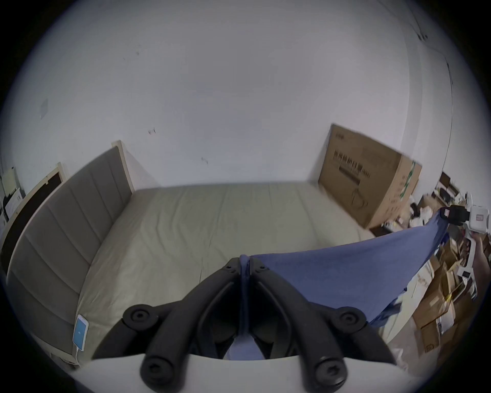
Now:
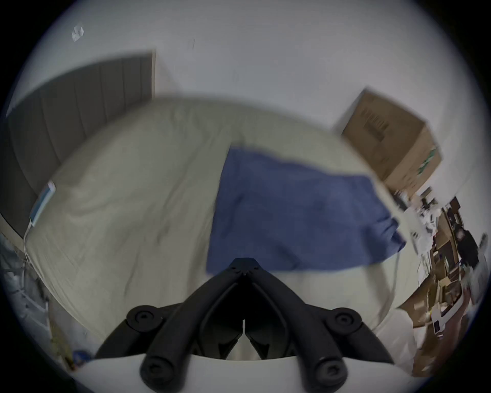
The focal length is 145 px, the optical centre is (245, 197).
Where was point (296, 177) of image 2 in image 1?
hidden
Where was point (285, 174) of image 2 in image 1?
hidden
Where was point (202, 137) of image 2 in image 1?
[195, 267]
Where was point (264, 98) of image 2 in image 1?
[238, 176]
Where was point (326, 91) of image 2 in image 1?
[294, 149]
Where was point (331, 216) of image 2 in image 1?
hidden
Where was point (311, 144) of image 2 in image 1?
[288, 230]
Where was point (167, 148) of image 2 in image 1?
[173, 286]
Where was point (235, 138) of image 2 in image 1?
[221, 259]
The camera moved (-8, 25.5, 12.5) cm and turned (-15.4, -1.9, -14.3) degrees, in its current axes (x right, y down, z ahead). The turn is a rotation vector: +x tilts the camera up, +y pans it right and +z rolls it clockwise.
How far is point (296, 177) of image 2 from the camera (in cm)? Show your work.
Same point in image 1: hidden, so can't triangulate
Depth by eye ~ 37.4 cm
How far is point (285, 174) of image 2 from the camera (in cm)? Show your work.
Same point in image 1: hidden, so can't triangulate
Depth by eye ~ 37.2 cm
